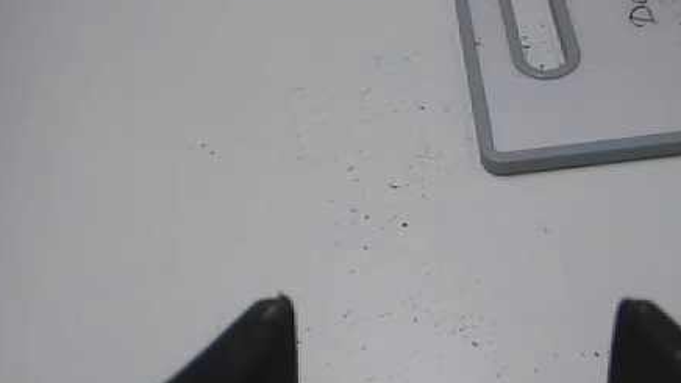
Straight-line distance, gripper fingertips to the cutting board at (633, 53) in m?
0.358 m
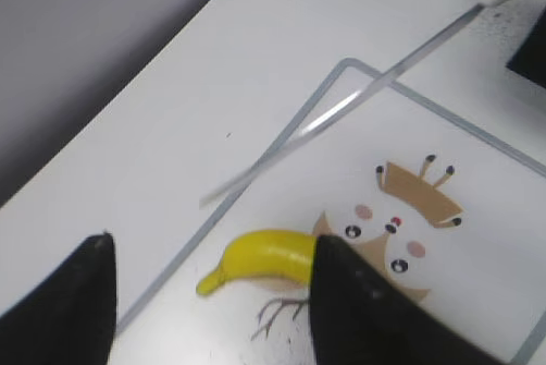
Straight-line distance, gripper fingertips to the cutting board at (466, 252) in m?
0.325 m
